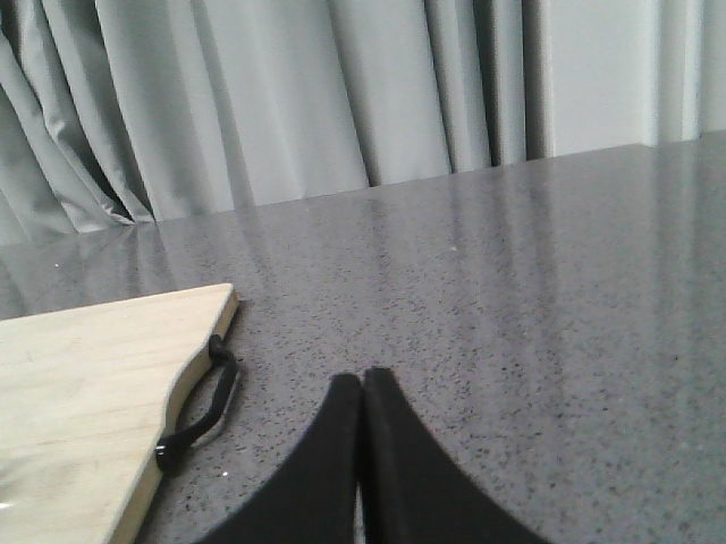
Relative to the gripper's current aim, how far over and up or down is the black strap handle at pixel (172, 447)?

You'd go 3.5in left and 4.0in down.

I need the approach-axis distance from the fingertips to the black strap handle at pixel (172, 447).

Something like 4.5in.

